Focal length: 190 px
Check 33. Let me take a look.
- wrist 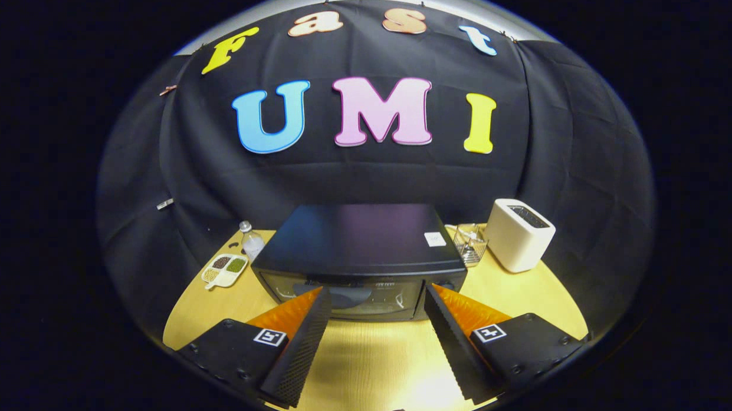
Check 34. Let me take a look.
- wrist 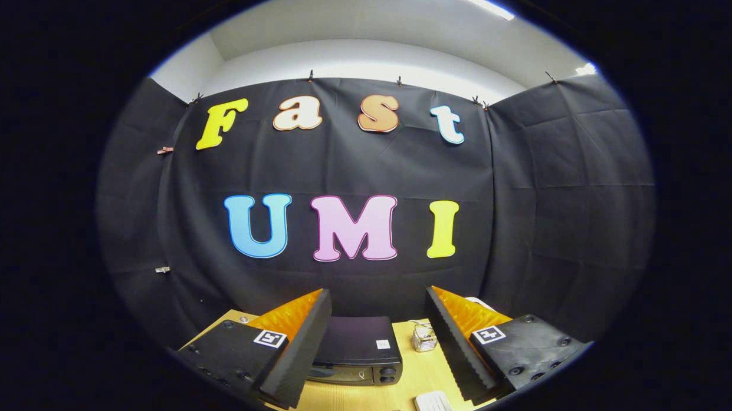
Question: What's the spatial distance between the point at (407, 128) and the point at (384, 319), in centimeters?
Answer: about 94 cm

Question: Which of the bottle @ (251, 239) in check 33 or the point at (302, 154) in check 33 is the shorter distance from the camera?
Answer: the bottle @ (251, 239) in check 33

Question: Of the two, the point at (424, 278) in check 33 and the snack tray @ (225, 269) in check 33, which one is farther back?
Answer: the snack tray @ (225, 269) in check 33

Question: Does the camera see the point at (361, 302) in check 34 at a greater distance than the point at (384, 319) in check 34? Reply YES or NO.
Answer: YES

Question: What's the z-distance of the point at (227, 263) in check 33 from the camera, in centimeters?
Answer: about 46 cm

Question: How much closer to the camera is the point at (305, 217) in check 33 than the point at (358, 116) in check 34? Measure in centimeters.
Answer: 50 cm

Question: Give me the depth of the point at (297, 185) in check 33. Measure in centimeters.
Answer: about 77 cm

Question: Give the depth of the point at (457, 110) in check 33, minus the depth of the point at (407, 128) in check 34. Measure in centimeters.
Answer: -27 cm

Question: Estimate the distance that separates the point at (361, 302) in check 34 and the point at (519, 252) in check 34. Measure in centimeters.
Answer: about 89 cm

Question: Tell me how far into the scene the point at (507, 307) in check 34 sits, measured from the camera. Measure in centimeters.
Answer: about 73 cm

